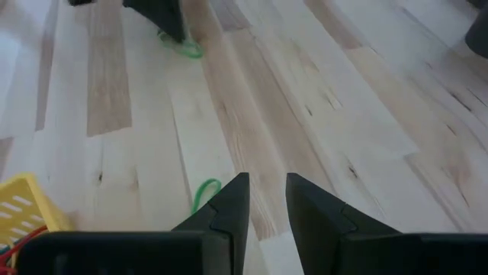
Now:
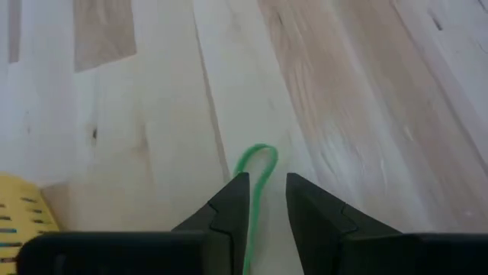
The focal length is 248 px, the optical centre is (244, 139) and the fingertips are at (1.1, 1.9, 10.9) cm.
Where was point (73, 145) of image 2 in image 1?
[83, 185]
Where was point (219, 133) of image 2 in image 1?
[186, 173]
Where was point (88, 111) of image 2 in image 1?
[95, 163]
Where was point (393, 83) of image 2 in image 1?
[288, 144]
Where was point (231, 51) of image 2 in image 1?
[194, 125]
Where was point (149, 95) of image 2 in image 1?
[139, 152]
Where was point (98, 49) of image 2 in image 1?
[104, 122]
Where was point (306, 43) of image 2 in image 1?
[240, 122]
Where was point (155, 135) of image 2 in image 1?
[143, 177]
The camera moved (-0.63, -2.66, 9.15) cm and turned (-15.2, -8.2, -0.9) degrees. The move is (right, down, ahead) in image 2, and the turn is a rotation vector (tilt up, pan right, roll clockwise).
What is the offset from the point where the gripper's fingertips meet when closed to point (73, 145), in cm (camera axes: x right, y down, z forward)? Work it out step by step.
Match in image 1: (83, 185)
Lens distortion: small
With the camera's turn undone = (83, 185) rotated by (15.2, 8.2, 0.9) degrees = (131, 116)
Shift in x = 131 − 73 = 58 px
Pixels from centre = 131 − 244 = -113 px
Depth = (focal length × move right − pixels from centre × move ahead) / shift = (248 × (-0.63) − (-113) × 9.15) / 58 = (-156.24 − (-1033.95)) / 58 = 877.71 / 58 = 15.1 cm
Right of the camera ≈ -10.6 cm
Down from the camera ≈ 0.4 cm
Offset = (right, down, depth) − fingertips = (-10.6, 0.4, 15.1) − (1.1, 1.9, 10.9) = (-11.7, -1.5, 4.2) cm
Is that point where the fingertips would close? no
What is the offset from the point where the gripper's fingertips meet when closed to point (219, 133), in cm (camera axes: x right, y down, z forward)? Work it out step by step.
Match in image 1: (186, 173)
Lens distortion: small
With the camera's turn undone = (186, 173) rotated by (15.2, 8.2, 0.9) degrees = (223, 106)
Shift in y = 106 − 133 = -27 px
Pixels from centre = 106 − 139 = -33 px
Depth = (focal length × move down − pixels from centre × move ahead) / shift = (248 × (-2.66) − (-33) × 9.15) / (-27) = (-659.68 − (-301.95)) / (-27) = -357.73 / (-27) = 13.2 cm
Right of the camera = (x − centre x) × depth / focal length = (219 − 244) × 13.2 / 248 = -1.3 cm
Down from the camera = (y − centre y) × depth / focal length = (133 − 139) × 13.2 / 248 = -0.3 cm
Offset = (right, down, depth) − fingertips = (-1.3, -0.3, 13.2) − (1.1, 1.9, 10.9) = (-2.4, -2.2, 2.3) cm
Is that point where the fingertips would close? no
